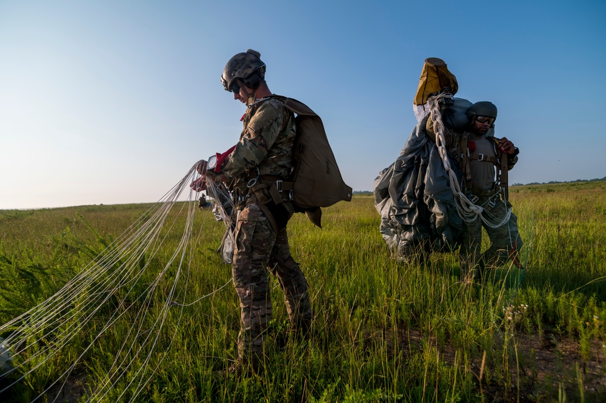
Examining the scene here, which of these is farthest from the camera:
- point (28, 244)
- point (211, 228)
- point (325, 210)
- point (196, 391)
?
point (325, 210)

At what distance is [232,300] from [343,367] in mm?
1527

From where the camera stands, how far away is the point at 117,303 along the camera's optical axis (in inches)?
134

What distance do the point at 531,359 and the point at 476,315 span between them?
632 mm

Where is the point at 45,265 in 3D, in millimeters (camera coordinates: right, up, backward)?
(-3145, -778, -3785)

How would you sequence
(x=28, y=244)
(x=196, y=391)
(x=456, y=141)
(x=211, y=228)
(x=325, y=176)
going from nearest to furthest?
(x=196, y=391) → (x=325, y=176) → (x=456, y=141) → (x=28, y=244) → (x=211, y=228)

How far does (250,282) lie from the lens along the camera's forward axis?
235 cm

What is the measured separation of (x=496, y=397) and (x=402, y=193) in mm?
2695

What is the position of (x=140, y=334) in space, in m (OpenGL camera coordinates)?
(-1.48, -1.20, -2.81)

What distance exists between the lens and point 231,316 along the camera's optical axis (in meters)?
3.04

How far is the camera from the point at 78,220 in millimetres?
12891

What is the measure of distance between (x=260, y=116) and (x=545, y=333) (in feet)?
10.4

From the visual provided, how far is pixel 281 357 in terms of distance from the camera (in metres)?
2.37

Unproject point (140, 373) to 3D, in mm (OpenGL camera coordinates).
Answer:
(-1206, -1280, -2303)

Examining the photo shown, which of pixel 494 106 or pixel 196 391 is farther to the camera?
pixel 494 106

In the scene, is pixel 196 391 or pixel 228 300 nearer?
pixel 196 391

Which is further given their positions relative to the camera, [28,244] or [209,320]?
[28,244]

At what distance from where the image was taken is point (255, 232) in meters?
2.35

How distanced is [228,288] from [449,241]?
9.37ft

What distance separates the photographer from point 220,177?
249 centimetres

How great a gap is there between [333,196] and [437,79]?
9.03ft

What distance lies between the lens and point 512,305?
9.40ft

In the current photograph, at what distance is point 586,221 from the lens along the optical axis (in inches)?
303
